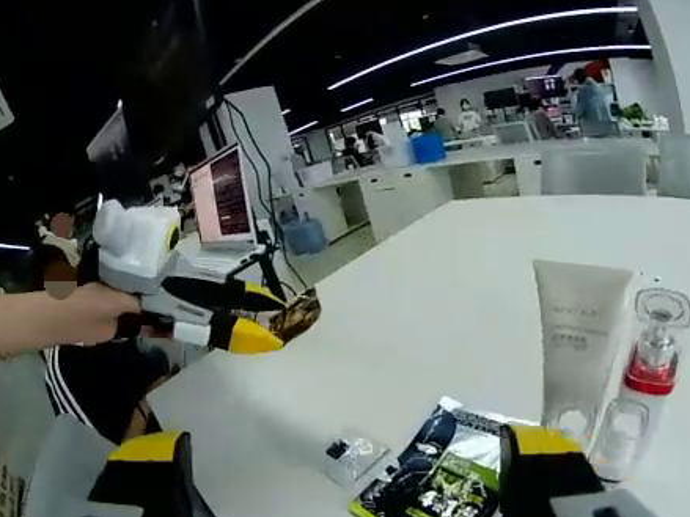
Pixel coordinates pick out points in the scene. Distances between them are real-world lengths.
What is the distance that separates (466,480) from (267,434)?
0.24 metres

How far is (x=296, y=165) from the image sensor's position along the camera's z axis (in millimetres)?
4073

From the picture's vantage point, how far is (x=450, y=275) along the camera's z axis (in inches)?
24.12

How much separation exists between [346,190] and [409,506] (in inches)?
153.46

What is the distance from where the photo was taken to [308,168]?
3.80 meters

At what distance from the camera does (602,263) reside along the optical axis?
0.46 m

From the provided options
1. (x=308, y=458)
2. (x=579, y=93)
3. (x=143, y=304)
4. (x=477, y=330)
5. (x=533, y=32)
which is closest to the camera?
(x=143, y=304)

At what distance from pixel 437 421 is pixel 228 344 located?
8.55 inches

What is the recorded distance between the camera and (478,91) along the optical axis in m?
5.00

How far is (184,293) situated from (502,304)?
0.43m

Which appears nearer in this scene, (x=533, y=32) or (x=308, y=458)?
(x=308, y=458)

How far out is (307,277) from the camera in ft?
10.05

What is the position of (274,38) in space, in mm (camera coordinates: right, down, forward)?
(-811, -2592, 3180)

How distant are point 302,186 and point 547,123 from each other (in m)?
3.15

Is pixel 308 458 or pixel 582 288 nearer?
pixel 582 288

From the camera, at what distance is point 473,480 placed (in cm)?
21.5

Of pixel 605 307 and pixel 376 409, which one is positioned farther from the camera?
pixel 376 409

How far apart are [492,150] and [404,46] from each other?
8.528 ft

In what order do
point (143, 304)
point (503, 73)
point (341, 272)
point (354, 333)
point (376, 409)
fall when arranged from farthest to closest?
point (503, 73)
point (341, 272)
point (354, 333)
point (376, 409)
point (143, 304)

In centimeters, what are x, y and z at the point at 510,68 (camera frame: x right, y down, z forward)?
(284.5, -339.0, 455.5)

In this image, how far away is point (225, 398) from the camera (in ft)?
1.46

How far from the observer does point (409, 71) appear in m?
5.12

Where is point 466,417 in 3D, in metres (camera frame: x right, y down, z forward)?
(0.122, 0.157, 0.288)
